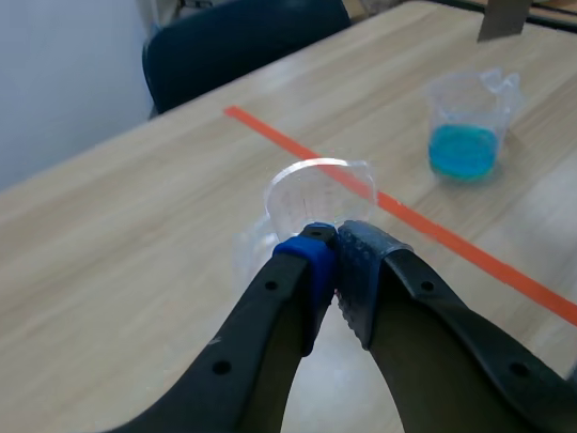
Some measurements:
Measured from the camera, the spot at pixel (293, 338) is 3.0 in away.
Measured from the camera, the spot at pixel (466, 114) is 19.4 in away.
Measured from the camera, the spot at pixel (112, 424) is 12.7 in away.
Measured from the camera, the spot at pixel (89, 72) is 52.0 in away.
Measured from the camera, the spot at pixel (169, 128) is 24.5 in away.
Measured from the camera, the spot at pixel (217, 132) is 23.6 in away.
